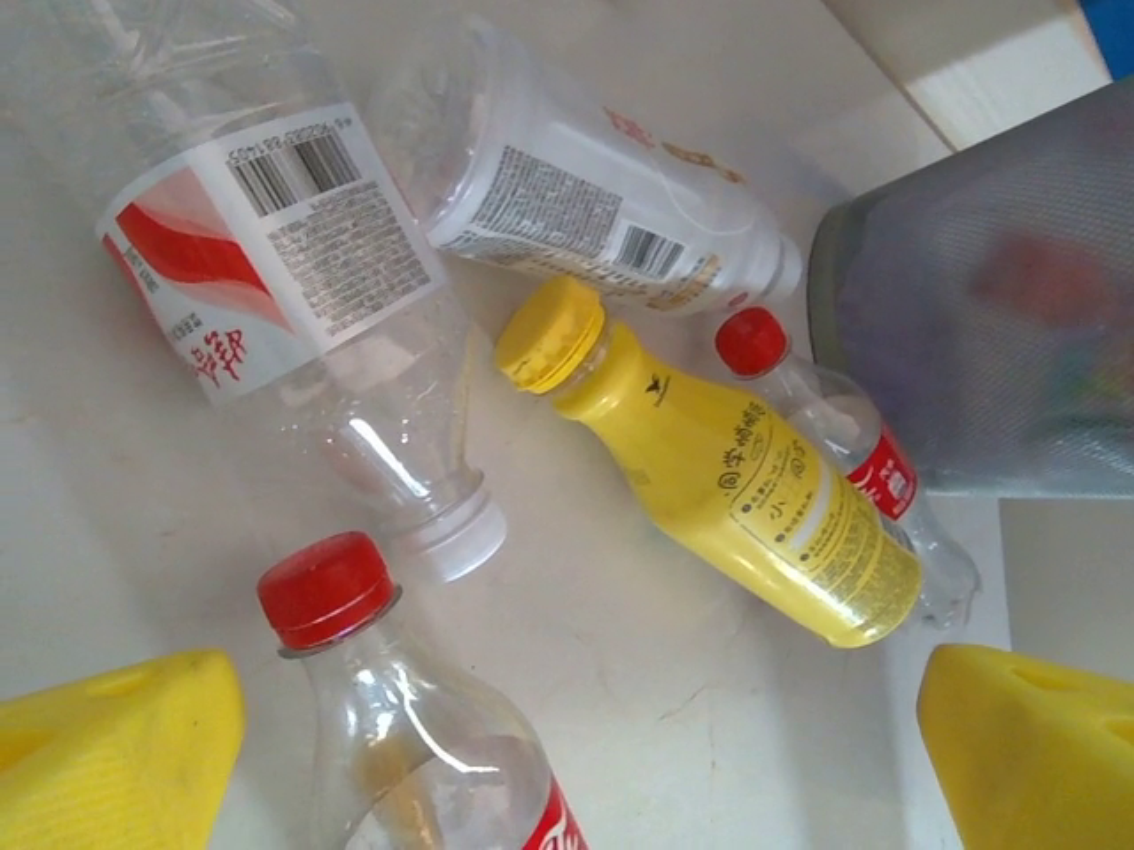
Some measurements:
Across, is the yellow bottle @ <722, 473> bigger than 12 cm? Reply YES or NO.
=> NO
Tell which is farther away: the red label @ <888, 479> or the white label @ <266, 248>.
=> red label
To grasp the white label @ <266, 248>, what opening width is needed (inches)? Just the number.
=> 2.5
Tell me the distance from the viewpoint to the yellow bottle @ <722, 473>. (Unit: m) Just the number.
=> 0.253
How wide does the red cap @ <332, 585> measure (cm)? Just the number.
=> 2.9
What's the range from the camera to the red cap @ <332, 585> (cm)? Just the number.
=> 16.3
